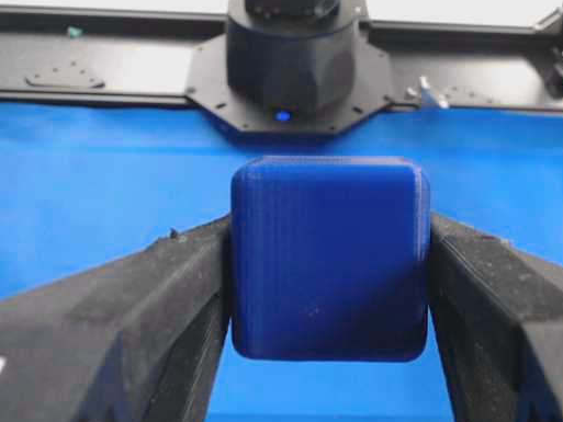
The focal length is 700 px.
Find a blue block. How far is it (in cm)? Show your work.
Position in the image: (331, 230)
Edges: (234, 259), (425, 259)
Size in pixels = 425 − 234 = 191 px
Physical size ≈ 3.9 cm
Distance = focal length × physical size / size in pixels = 700 × 3.9 / 191 = 14.3 cm
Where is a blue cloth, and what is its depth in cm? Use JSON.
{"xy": [86, 183], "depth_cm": 59.3}
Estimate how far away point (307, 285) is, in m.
0.144
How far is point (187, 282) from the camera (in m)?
0.117
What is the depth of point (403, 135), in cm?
66.0
